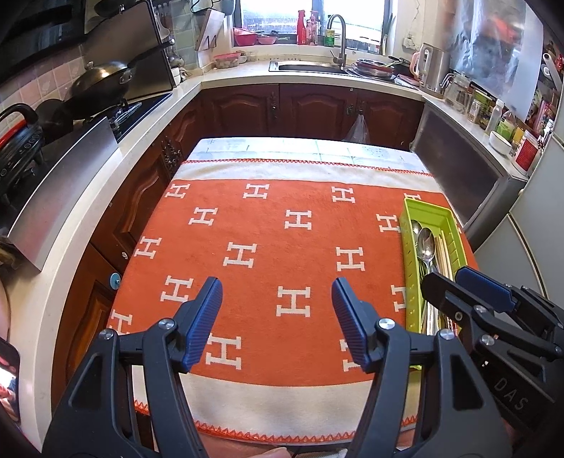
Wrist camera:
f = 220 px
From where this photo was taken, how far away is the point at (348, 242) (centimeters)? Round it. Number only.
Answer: 36
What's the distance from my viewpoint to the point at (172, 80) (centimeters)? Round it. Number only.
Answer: 67
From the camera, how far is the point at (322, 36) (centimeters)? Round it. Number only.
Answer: 101
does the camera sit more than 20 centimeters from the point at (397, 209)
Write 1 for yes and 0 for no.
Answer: 1
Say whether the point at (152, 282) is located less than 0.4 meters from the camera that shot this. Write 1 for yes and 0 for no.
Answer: 1
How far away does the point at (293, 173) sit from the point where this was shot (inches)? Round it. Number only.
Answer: 18
